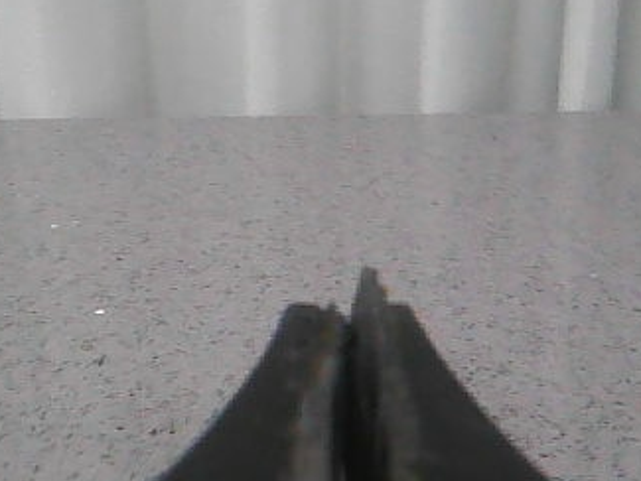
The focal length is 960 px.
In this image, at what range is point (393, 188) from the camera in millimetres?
599

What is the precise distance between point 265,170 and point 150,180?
0.073 metres

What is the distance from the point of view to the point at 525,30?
718 mm

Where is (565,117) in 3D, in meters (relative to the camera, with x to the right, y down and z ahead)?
(0.185, -0.093, 0.720)

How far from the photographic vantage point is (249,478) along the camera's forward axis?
0.263 ft

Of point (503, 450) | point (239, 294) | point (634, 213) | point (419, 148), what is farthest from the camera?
point (419, 148)

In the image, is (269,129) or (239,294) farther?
(269,129)

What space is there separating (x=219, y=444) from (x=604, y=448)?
317 millimetres

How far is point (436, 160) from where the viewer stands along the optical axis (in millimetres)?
639

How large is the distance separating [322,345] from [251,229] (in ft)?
1.448

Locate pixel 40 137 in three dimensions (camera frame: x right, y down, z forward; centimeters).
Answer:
(-19.6, -7.3, 68.2)

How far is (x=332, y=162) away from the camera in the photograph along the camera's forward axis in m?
0.636

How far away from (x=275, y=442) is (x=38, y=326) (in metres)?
0.394

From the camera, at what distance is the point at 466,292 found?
48.1 cm

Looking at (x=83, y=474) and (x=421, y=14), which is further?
(x=421, y=14)

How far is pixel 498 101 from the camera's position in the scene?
2.430ft

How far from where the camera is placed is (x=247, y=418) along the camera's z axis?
91 millimetres

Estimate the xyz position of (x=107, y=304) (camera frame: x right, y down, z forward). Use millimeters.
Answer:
(-102, 30, 474)

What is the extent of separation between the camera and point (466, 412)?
0.305 ft

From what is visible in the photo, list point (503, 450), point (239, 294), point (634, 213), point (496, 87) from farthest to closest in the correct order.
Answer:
1. point (496, 87)
2. point (634, 213)
3. point (239, 294)
4. point (503, 450)

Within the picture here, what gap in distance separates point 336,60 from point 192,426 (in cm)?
39.7

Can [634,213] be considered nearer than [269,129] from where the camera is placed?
Yes

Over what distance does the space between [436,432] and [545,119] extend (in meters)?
0.656
